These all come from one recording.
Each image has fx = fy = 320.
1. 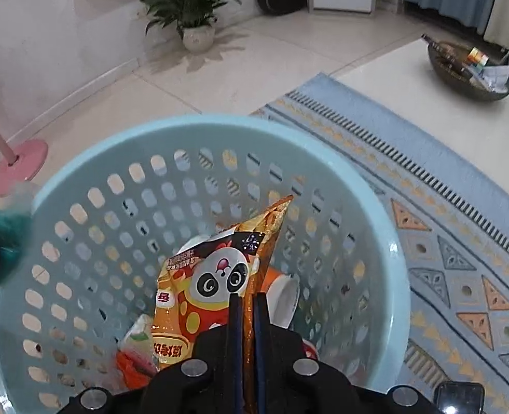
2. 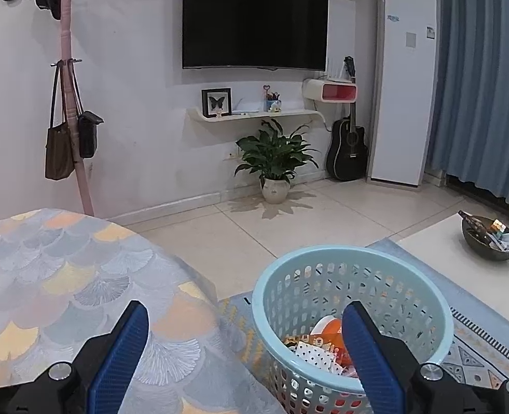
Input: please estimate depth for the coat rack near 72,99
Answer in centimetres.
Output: 122.7 centimetres
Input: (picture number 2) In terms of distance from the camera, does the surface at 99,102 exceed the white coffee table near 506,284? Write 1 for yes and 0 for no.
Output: 1
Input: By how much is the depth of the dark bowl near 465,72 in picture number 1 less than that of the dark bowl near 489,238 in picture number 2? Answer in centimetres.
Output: 26.0 centimetres
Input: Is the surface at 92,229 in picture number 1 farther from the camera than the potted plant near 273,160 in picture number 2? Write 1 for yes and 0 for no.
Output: 0
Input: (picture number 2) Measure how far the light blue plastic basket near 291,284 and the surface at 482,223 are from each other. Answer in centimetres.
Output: 95.0 centimetres
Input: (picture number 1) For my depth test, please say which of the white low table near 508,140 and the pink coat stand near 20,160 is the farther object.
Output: the pink coat stand
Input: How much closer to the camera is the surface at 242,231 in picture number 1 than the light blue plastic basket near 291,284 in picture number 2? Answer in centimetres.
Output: 32.0 centimetres
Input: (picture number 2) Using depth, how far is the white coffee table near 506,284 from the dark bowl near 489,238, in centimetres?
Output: 18.7 centimetres
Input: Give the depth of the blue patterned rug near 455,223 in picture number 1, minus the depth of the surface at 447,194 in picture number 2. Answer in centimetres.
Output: -195.5 centimetres
